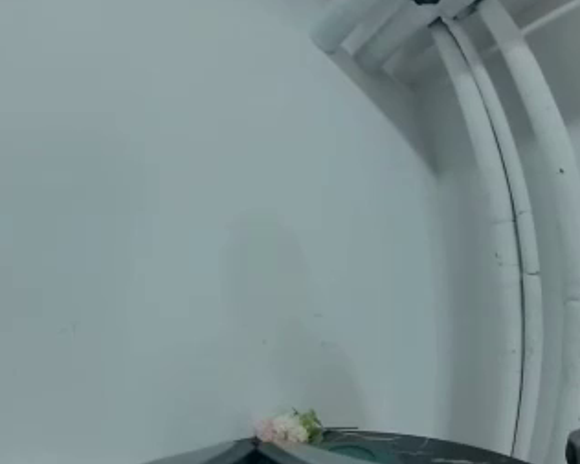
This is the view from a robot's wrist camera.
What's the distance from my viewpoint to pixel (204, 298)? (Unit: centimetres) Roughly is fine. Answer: approx. 56 cm
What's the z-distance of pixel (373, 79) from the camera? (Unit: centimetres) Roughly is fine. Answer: approx. 109 cm
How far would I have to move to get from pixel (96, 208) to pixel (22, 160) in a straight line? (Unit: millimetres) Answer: approx. 209 mm
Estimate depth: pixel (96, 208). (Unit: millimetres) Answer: approx. 500 mm
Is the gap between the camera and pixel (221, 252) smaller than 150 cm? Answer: yes
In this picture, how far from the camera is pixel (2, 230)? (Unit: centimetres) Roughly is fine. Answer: approx. 39 cm
